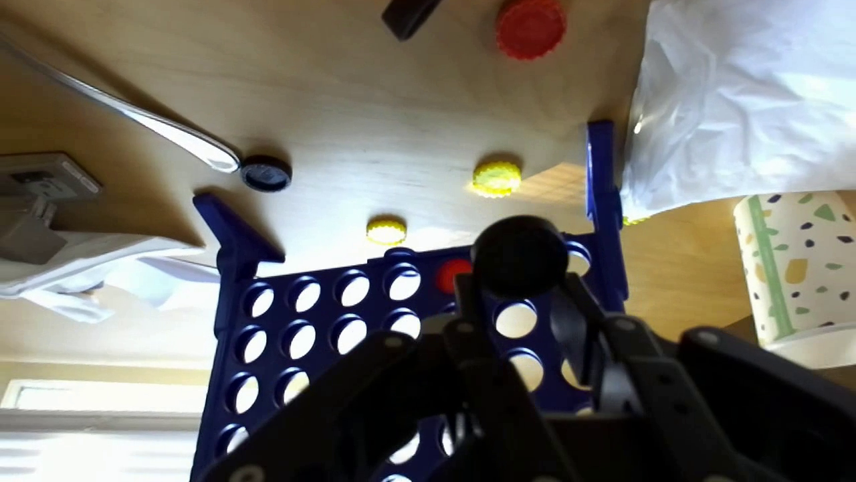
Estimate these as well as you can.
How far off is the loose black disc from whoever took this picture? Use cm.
31.1
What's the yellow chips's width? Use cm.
3.2
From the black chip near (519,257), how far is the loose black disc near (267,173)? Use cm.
20.1
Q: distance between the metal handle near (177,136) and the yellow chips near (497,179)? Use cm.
19.3
